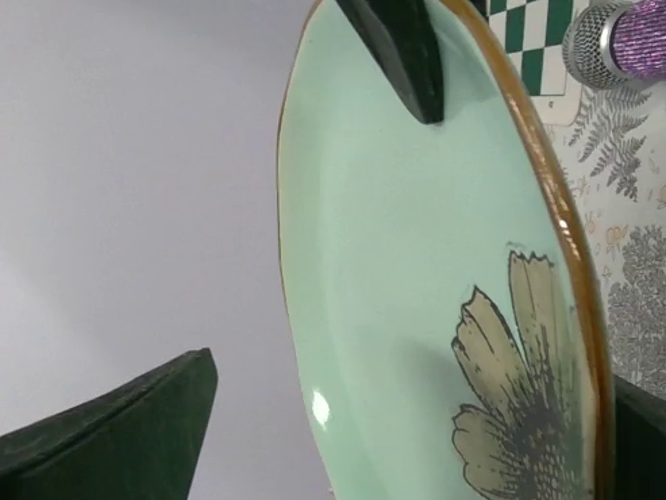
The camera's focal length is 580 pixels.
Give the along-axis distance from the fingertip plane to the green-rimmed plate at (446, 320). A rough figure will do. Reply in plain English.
Projected onto the approach axis, the distance from the fingertips to the green-rimmed plate at (446, 320) comes to 1 centimeter.
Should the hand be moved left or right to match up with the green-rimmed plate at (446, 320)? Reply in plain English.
To bring the tool in line with the green-rimmed plate at (446, 320), nudge it right.
